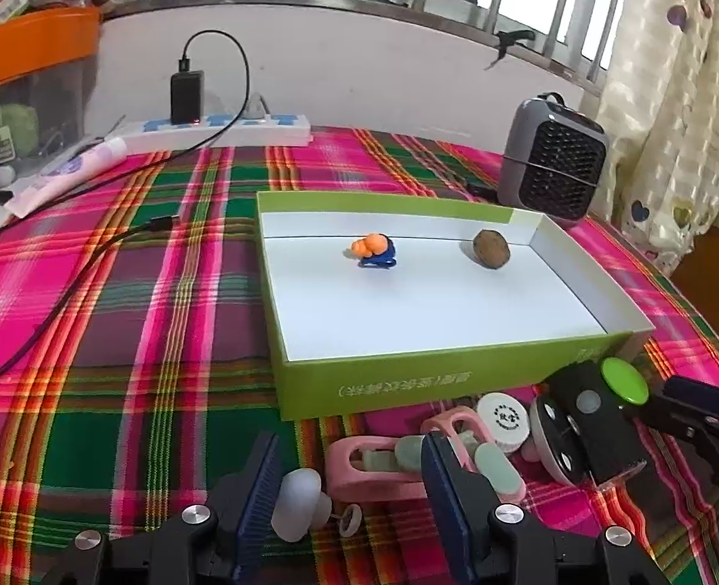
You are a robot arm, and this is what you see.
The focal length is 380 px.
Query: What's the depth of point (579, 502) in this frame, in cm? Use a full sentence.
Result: The range from the camera to point (579, 502) is 13cm.
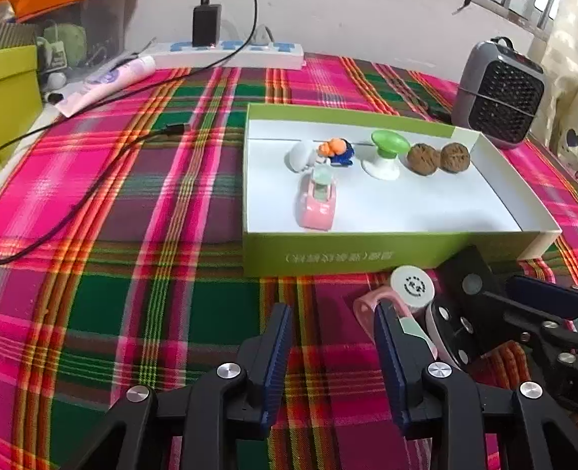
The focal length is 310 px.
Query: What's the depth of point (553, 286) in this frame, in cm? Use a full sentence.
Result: The range from the camera to point (553, 286) is 13cm.
